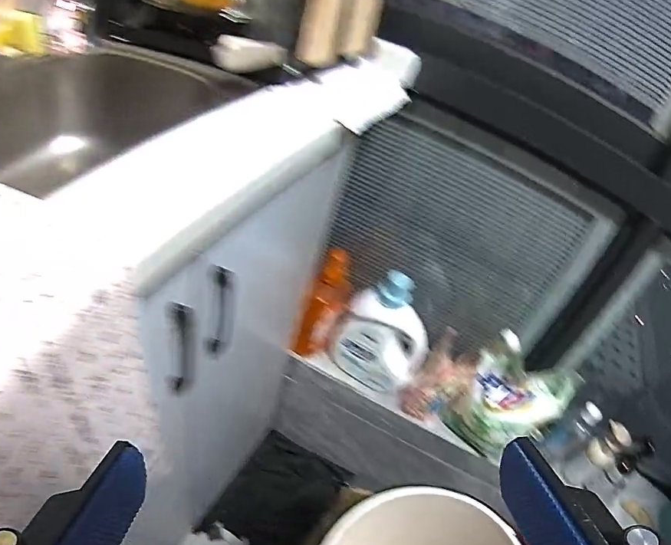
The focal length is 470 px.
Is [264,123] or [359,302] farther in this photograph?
[359,302]

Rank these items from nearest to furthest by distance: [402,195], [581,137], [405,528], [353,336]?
[405,528] → [581,137] → [402,195] → [353,336]

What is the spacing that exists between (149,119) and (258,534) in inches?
35.95

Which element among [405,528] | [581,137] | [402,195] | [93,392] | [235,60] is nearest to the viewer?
[93,392]

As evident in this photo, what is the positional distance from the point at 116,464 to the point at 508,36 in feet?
2.453

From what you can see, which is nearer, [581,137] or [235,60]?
[235,60]

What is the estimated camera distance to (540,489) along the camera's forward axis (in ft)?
0.294

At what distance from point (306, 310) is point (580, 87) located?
0.616 m

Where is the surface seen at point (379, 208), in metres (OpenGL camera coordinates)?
(0.080, 0.118, -0.864)

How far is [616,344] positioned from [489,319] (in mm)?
260

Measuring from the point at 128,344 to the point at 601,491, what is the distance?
1000 millimetres

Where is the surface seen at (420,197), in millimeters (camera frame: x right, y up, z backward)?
(150, 134, -818)

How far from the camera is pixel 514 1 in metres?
0.597

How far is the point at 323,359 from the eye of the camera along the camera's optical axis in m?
0.961

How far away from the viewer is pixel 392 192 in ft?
2.745

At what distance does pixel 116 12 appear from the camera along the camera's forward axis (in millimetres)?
569

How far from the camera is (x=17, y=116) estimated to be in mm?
518

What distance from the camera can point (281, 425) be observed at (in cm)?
112.9

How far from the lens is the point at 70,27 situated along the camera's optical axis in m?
0.434

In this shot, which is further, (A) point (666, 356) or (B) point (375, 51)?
(A) point (666, 356)

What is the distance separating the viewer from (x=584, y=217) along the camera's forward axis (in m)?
0.695

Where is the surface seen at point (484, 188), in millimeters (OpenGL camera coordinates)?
(248, 144, -755)

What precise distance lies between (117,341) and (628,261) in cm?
73.3
